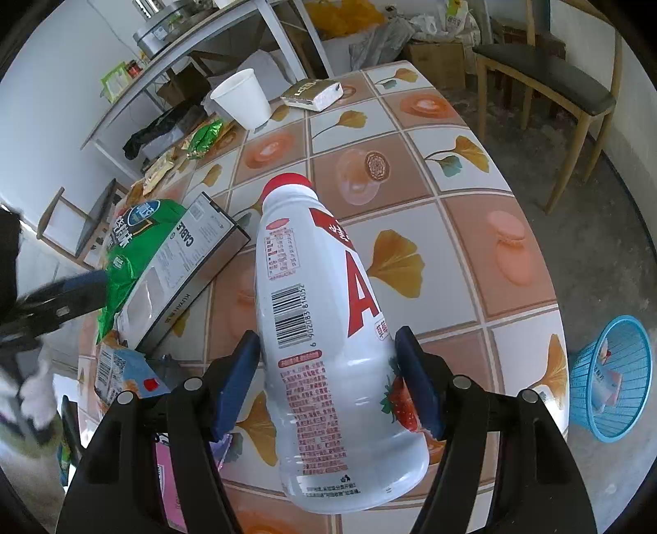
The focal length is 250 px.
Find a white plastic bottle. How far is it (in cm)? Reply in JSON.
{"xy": [325, 329], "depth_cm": 9.3}
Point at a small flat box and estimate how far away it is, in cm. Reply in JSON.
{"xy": [314, 93], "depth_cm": 27.2}
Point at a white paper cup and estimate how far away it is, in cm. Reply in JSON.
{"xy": [242, 101], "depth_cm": 28.1}
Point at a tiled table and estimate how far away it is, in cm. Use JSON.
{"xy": [464, 247], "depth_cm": 14.8}
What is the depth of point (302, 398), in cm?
8.1
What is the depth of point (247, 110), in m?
0.300
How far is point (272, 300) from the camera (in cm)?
10.8
